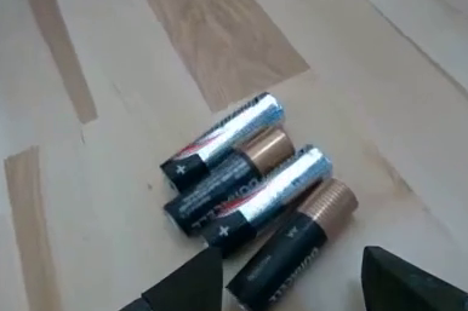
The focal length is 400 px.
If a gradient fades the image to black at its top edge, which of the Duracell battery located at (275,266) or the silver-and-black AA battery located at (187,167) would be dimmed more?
the silver-and-black AA battery
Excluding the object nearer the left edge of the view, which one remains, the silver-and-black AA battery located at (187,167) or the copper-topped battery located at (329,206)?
the copper-topped battery
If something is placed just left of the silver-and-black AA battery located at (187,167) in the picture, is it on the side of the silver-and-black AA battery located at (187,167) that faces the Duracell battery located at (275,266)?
no
